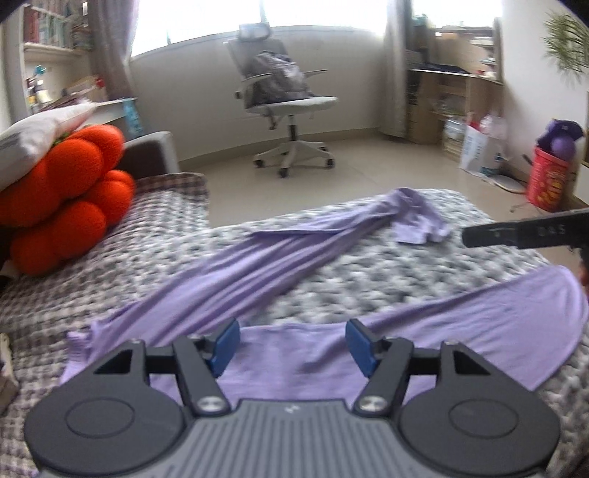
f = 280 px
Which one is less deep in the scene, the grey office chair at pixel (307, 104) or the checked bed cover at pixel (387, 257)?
The checked bed cover

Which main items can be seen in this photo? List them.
Purple garment, bed, office chair, backpack, orange cushion, red bin, shelves

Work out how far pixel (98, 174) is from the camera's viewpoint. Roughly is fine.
About 46 centimetres

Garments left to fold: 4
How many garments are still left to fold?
4 garments

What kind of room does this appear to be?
A bedroom

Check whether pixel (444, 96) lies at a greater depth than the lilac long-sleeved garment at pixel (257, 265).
Yes

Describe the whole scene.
A purple long-sleeved garment is spread out on a bed with a checked cover, with black and blue gripper fingers in the foreground. Behind the bed, an office chair with a bag on it stands near a wall under bright windows. A puffy orange cushion is on the left and a red bin is on the right.

